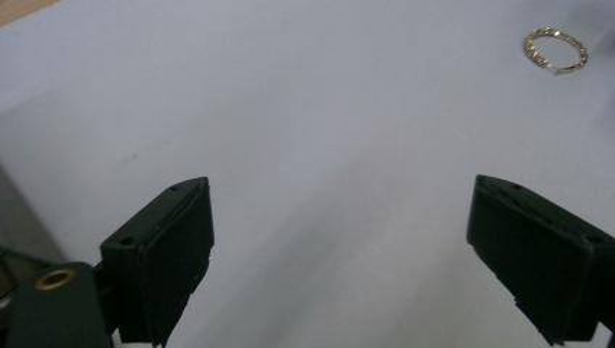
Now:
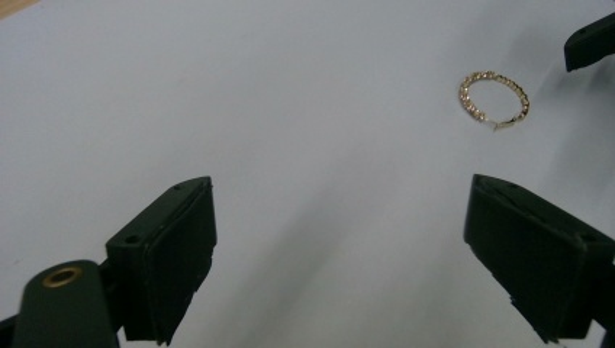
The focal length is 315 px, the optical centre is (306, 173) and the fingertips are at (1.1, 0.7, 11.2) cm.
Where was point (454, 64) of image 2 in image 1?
[519, 22]
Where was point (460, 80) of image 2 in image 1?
[525, 34]
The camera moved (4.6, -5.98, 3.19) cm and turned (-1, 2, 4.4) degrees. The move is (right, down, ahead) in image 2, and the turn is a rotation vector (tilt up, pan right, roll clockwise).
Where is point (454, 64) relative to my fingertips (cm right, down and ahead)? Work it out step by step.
In image 1: (519, 22)
Lens distortion: small
Without the rotation = (519, 22) rotated by (1, -2, -4.4) degrees = (493, 3)
Shift in y = 3 - 64 = -61 px
Pixels from centre = 3 - 173 = -170 px
Depth = (focal length * move down - pixels from centre * move ahead) / shift = (315 * (-5.98) - (-170) * 3.19) / (-61) = (-1883.7 - (-542.3)) / (-61) = -1341.4 / (-61) = 22.0 cm
Right of the camera ~ 10.5 cm
Down from the camera ~ -7.7 cm
Offset = (right, down, depth) - fingertips = (10.5, -7.7, 22.0) - (1.1, 0.7, 11.2) = (9.4, -8.4, 10.8) cm
Would closing now pinch that exact spot? no
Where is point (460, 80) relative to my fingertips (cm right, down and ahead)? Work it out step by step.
In image 1: (525, 34)
Lens distortion: small
Without the rotation = (525, 34) rotated by (1, -2, -4.4) degrees = (500, 15)
Shift in y = 15 - 80 = -65 px
Pixels from centre = 15 - 173 = -158 px
Depth = (focal length * move down - pixels from centre * move ahead) / shift = (315 * (-5.98) - (-158) * 3.19) / (-65) = (-1883.7 - (-504.02)) / (-65) = -1379.68 / (-65) = 21.2 cm
Right of the camera = (x - centre x) * depth / focal length = (460 - 306) * 21.2 / 315 = 10.4 cm
Down from the camera = (y - centre y) * depth / focal length = (80 - 173) * 21.2 / 315 = -6.3 cm
Offset = (right, down, depth) - fingertips = (10.4, -6.3, 21.2) - (1.1, 0.7, 11.2) = (9.3, -7.0, 10.0) cm
Would closing now pinch that exact spot? no
